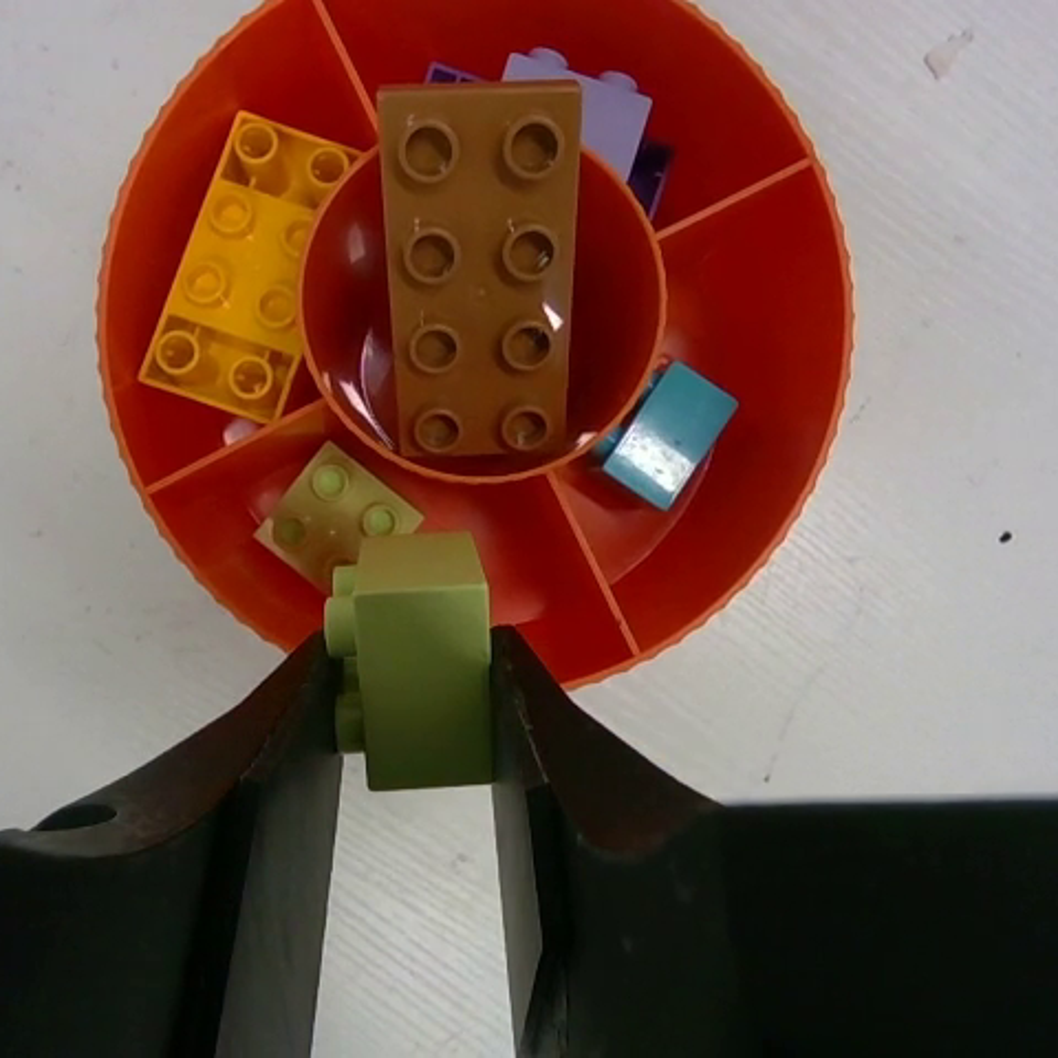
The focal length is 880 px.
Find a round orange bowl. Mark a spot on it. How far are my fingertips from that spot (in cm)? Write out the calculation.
Where the fingertips would meet: at (419, 648), depth ≈ 14.9 cm
Round orange bowl: at (732, 285), depth ≈ 20.7 cm
Ahead = object depth - fingertip depth = 20.7 - 14.9 = 5.8 cm
Right of the fingertips ≈ 7.3 cm
Down from the fingertips ≈ -7.9 cm
Straight-line distance = √(ahead² + right² + down²) = √(5.8² + 7.3² + (-7.9)²) = 12.2 cm
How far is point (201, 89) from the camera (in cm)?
17.0
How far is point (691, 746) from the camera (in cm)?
27.1
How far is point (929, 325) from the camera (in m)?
0.26
